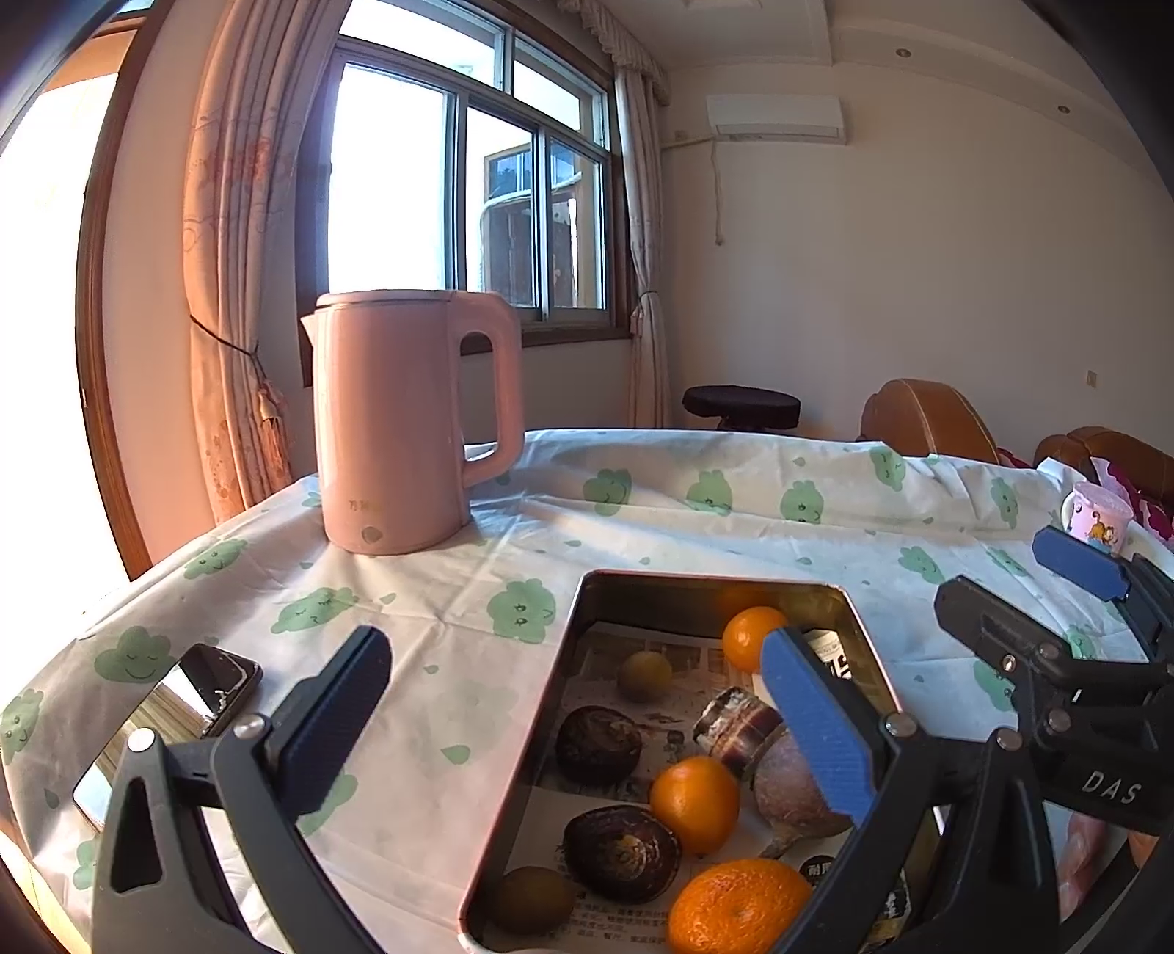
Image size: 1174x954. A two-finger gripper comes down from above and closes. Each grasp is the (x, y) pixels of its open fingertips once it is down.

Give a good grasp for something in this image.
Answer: [[630, 650], [663, 731]]

